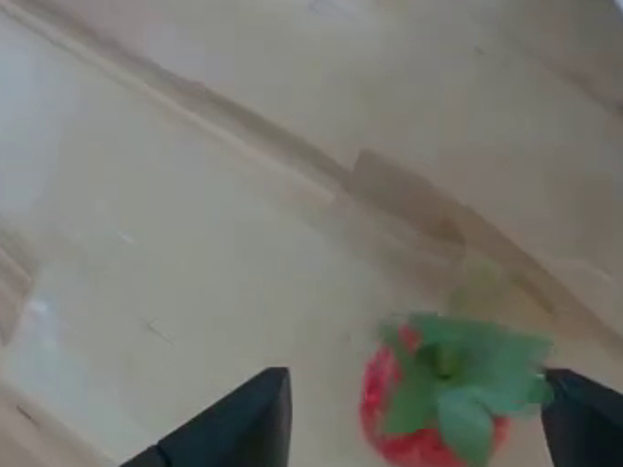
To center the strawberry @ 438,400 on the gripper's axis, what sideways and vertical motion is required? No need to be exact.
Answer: 0 cm to the right / 1 cm down
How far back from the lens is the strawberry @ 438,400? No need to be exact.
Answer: Around 13 cm
